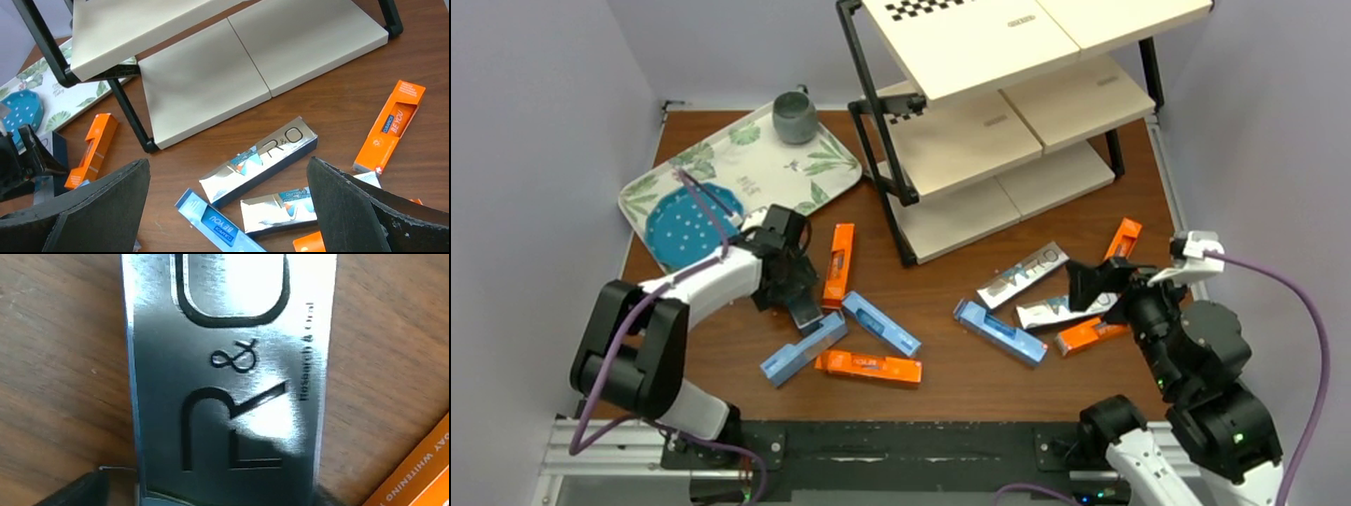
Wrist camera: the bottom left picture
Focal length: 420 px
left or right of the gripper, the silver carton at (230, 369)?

right

